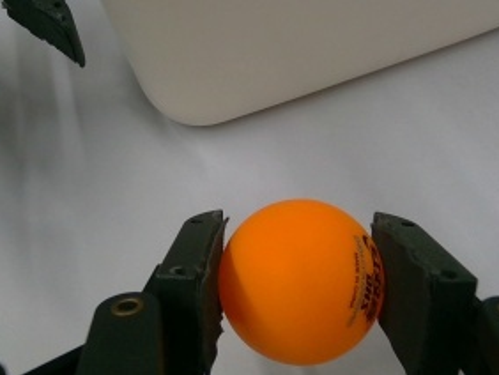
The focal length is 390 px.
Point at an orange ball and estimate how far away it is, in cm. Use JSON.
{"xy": [299, 271], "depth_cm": 6.9}
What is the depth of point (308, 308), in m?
0.068
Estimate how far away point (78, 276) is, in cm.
17.7
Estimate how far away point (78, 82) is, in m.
0.240
